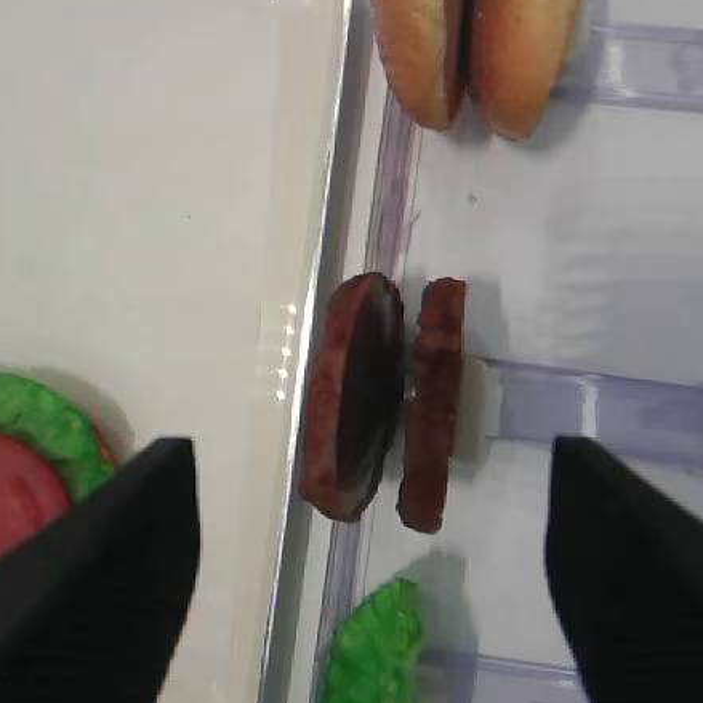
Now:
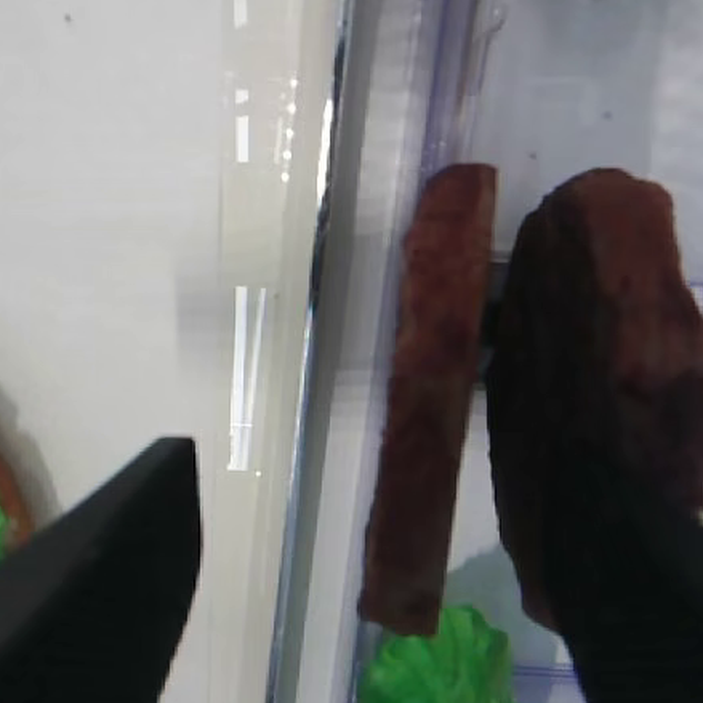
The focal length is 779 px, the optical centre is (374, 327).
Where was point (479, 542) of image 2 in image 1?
[420, 547]
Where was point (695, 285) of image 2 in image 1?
[549, 368]
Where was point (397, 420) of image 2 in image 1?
[313, 376]
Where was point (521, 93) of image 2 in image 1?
[431, 252]
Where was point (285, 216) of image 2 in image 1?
[296, 320]
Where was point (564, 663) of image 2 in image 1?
[486, 652]
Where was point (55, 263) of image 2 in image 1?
[166, 346]
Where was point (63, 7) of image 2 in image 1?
[186, 210]
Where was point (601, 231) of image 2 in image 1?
[426, 298]
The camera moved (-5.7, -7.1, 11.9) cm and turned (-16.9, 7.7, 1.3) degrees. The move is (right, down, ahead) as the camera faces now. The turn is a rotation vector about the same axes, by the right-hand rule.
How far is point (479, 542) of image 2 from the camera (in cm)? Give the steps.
Same point in image 1: (420, 547)
Lens distortion: small
Corrected for the turn = (420, 547) rotated by (16.9, -7.7, -1.3) degrees = (317, 312)
Shift in y = 312 − 542 = -230 px
Pixels from centre = 312 − 327 = -15 px
Depth = (focal length × move down − pixels from centre × move ahead) / shift = (779 × (-7.1) − (-15) × 11.9) / (-230) = (-5530.9 − (-178.5)) / (-230) = -5352.4 / (-230) = 23.3 cm
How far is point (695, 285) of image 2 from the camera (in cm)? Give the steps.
Same point in image 1: (549, 368)
Lens distortion: small
Corrected for the turn = (549, 368) rotated by (16.9, -7.7, -1.3) degrees = (443, 133)
Shift in x = 443 − 695 = -252 px
Pixels from centre = 443 − 374 = 69 px
Depth = (focal length × move right − pixels from centre × move ahead) / shift = (779 × (-5.7) − 69 × 11.9) / (-252) = (-4440.3 − 821.1) / (-252) = -5261.4 / (-252) = 20.9 cm
